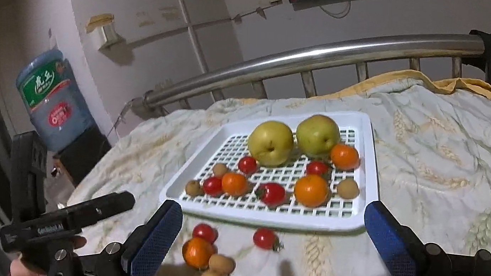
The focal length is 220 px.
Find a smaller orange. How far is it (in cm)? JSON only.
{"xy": [344, 157], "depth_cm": 28.0}
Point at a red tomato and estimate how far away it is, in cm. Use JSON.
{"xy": [202, 231], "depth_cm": 24.9}
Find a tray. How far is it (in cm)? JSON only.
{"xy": [226, 146], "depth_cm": 45.1}
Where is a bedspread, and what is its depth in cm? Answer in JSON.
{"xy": [433, 173], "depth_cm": 23.4}
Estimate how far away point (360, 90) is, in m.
0.501
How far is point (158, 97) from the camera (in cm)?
69.6
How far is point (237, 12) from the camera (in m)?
1.449
